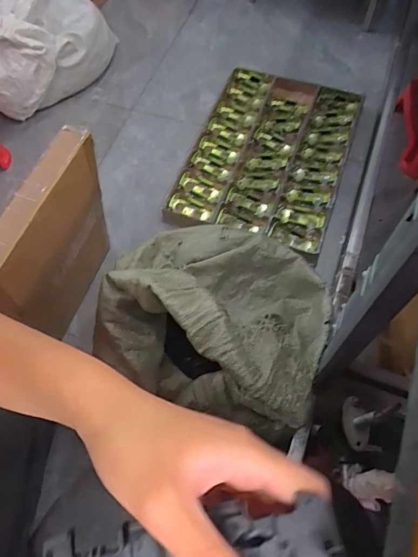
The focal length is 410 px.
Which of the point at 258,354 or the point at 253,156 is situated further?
the point at 253,156

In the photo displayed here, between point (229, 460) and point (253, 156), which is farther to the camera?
point (253, 156)

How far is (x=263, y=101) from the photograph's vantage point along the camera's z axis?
1376 millimetres

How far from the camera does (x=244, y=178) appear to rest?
4.033 ft

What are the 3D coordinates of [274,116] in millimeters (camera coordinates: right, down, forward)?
(212, -525, 1335)

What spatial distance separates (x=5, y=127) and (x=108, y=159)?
451mm

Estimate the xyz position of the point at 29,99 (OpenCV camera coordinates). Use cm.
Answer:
(-53.8, -53.9, 123.8)

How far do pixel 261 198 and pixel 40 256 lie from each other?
67.3cm

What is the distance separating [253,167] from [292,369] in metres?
0.761

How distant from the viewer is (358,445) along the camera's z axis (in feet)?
1.901

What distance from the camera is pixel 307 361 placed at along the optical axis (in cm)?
68.8

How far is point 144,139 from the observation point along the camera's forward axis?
4.416 feet

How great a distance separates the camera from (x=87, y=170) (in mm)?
803

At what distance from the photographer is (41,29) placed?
1177 millimetres

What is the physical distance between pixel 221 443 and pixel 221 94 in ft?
4.336

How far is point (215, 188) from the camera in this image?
1216mm

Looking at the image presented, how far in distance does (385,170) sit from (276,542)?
110.1 centimetres

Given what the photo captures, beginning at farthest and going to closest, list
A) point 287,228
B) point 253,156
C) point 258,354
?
1. point 253,156
2. point 287,228
3. point 258,354

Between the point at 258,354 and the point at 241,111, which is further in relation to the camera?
the point at 241,111

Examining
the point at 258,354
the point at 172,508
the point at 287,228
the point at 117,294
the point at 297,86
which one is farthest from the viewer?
the point at 297,86

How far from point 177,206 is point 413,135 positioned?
753mm

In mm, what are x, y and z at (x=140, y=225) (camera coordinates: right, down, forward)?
(-194, -151, 1172)

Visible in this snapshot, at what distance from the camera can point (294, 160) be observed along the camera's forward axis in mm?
1242
